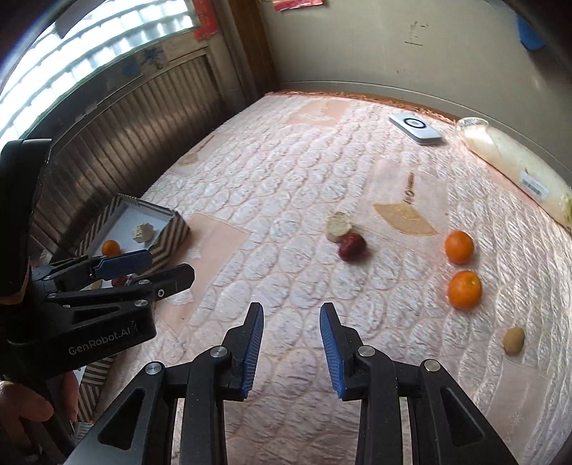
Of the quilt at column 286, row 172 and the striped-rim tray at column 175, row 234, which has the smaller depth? the striped-rim tray
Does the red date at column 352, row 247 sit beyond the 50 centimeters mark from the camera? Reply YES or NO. NO
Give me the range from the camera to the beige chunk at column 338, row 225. 20.6 centimeters
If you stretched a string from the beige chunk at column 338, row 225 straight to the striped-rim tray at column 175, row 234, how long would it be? 18.6 centimeters
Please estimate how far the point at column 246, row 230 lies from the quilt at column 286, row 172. 10.5 centimeters
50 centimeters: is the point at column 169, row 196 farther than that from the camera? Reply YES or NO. NO
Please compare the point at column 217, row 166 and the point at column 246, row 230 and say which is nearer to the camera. the point at column 246, row 230
